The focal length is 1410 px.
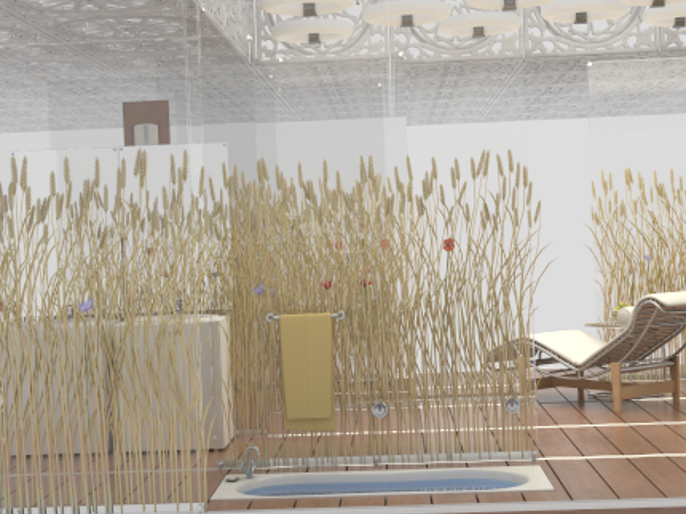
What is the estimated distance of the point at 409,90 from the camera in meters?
7.84

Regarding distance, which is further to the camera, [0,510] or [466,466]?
[466,466]

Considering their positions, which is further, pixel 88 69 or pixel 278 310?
pixel 278 310

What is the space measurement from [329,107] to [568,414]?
3.11m

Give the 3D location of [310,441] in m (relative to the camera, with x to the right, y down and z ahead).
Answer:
(-0.18, 1.03, 7.90)

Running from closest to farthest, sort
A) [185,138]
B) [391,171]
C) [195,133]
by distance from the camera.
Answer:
[185,138], [391,171], [195,133]

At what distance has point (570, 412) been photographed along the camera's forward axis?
9.79m

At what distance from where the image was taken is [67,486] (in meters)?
6.69

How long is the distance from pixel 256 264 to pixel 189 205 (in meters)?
1.30

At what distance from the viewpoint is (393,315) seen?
7871mm

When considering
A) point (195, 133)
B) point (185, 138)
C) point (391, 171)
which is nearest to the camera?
point (185, 138)

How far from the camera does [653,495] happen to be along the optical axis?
673 centimetres

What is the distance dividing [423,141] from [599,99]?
4.07 metres

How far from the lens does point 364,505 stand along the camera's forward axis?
6.75m

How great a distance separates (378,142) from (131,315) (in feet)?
6.29

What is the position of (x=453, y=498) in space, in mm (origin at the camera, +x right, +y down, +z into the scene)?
(533, 1164, 6826)

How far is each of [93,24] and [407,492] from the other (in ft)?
8.95

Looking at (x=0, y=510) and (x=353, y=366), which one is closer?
(x=0, y=510)

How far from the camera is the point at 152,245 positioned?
665 centimetres

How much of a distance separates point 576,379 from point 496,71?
298 centimetres

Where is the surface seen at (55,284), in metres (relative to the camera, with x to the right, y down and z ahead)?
(-1.37, 0.13, 6.68)

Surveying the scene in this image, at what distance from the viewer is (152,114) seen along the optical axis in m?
6.64

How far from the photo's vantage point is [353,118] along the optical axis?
7.86m
